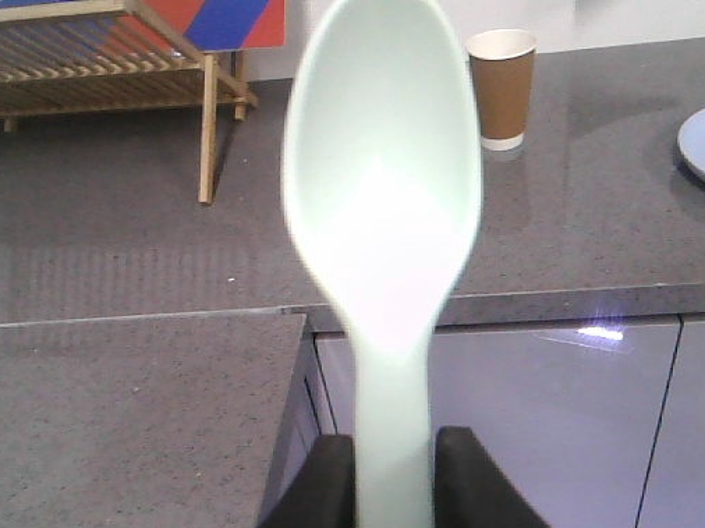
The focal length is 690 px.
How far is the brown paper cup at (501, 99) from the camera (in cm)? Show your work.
True size ≈ 14.7 cm
Endpoints: (501, 29), (501, 149)
Apparent size = 149 - 29 = 120 px
Depth = focal length · true size / apparent size = 690 · 14.7 / 120 = 84.5 cm
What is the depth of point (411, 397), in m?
0.117
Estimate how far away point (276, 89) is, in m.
1.140
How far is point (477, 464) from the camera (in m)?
0.102
